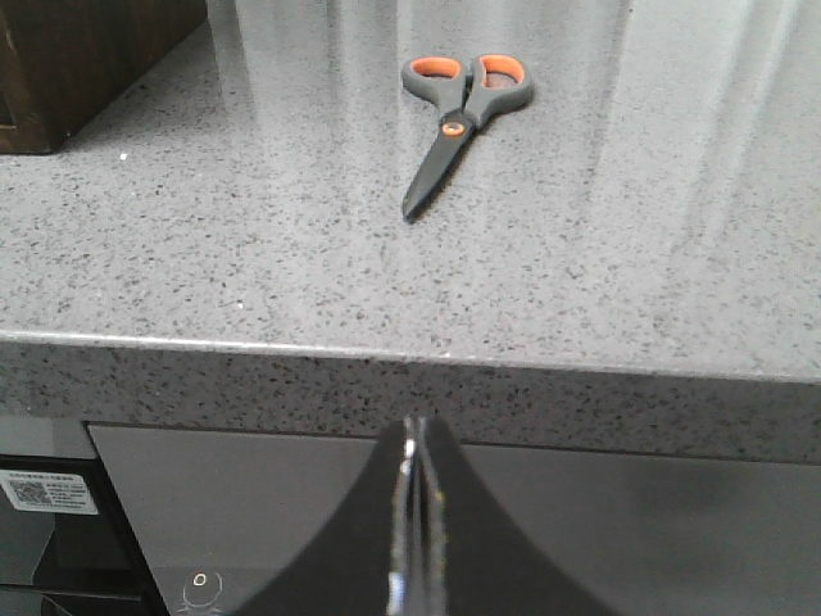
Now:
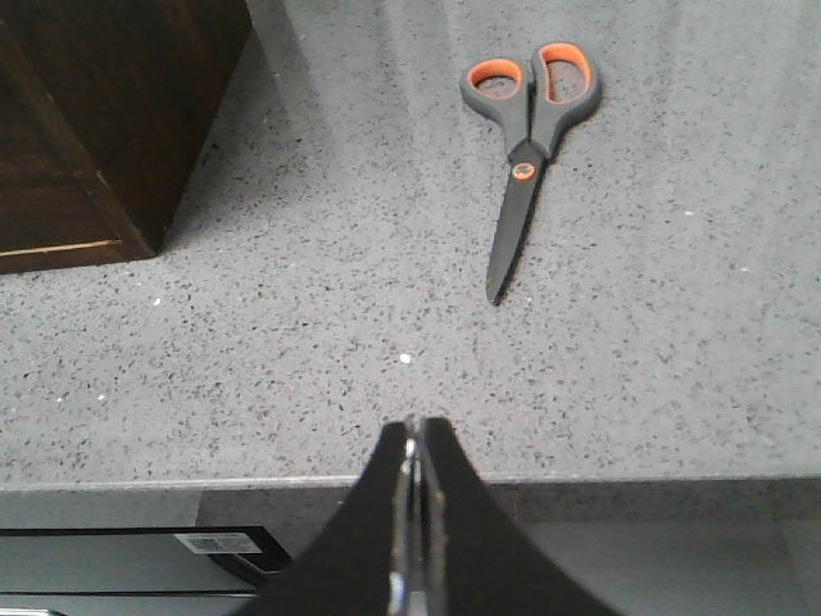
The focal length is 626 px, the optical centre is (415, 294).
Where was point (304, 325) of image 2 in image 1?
[200, 219]
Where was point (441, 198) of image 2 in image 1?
[369, 145]
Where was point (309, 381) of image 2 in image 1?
[193, 262]
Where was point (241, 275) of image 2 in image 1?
[141, 176]
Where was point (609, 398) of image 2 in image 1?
[516, 299]
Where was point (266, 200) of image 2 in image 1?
[185, 128]
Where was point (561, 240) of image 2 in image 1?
[482, 185]
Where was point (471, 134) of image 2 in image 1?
[406, 108]
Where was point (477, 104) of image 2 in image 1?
[416, 85]
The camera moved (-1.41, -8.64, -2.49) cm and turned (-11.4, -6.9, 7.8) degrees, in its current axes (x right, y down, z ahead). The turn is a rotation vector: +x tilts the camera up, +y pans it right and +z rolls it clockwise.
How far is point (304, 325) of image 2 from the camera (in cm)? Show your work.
Match in image 1: (200, 219)
Lens distortion: small
Without the rotation = (200, 219) rotated by (11.4, 6.9, -7.8) degrees = (258, 119)
Disparity in y = 119 - 325 = -206 px
Pixels from centre = 119 - 294 = -175 px
Depth = (focal length * move down - pixels from centre * move ahead) / disparity = (626 * (-8.64) - (-175) * (-2.49)) / (-206) = (-5408.64 - 435.75) / (-206) = -5844.39 / (-206) = 28.4 cm
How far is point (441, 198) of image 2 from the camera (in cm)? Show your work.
Match in image 1: (369, 145)
Lens distortion: small
Without the rotation = (369, 145) rotated by (11.4, 6.9, -7.8) degrees = (414, 9)
Disparity in y = 9 - 198 = -189 px
Pixels from centre = 9 - 294 = -285 px
Depth = (focal length * move down - pixels from centre * move ahead) / disparity = (626 * (-8.64) - (-285) * (-2.49)) / (-189) = (-5408.64 - 709.65) / (-189) = -6118.29 / (-189) = 32.4 cm
